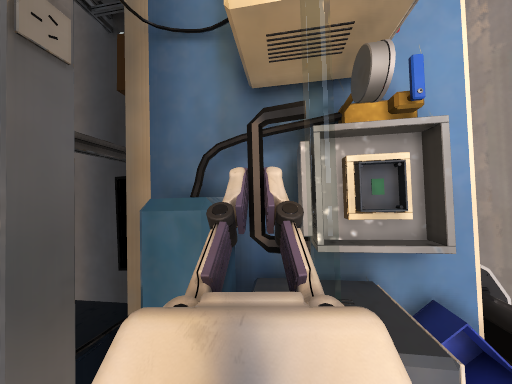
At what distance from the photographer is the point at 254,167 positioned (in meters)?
0.131

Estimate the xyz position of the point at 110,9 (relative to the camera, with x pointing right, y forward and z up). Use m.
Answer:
(-0.982, 1.286, 1.232)

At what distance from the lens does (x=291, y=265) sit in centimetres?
8.1

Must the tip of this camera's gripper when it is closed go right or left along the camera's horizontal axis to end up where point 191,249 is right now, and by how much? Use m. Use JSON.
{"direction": "left", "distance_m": 0.099}

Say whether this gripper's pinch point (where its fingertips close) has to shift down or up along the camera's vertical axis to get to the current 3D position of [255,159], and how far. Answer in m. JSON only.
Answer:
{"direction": "up", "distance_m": 0.022}

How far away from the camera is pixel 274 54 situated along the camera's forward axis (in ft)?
1.022

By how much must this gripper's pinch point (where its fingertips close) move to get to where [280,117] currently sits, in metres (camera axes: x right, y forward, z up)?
(0.016, -0.009, 0.050)

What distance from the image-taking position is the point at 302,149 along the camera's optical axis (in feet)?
1.048

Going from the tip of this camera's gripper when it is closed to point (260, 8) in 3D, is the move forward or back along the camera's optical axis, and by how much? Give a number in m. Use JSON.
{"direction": "forward", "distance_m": 0.098}

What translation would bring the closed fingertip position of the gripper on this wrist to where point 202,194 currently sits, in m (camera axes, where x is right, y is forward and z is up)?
(-0.123, 0.302, -0.006)

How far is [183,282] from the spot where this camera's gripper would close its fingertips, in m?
0.236

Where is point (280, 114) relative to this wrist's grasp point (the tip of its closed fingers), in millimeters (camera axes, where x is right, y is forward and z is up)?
(16, -10, 51)

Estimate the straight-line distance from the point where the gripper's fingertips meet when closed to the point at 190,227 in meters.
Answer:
0.193

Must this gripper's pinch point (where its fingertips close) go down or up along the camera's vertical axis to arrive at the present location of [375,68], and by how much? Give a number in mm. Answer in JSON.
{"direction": "up", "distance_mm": 143}

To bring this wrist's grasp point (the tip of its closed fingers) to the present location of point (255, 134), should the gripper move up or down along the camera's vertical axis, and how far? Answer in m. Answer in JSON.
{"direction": "up", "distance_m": 0.040}

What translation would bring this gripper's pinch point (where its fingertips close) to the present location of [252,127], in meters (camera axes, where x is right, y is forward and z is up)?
(-0.002, -0.005, 0.045)

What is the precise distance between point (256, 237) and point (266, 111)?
8.5cm

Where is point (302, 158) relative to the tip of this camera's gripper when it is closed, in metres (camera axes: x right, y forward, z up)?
(0.078, 0.183, 0.056)
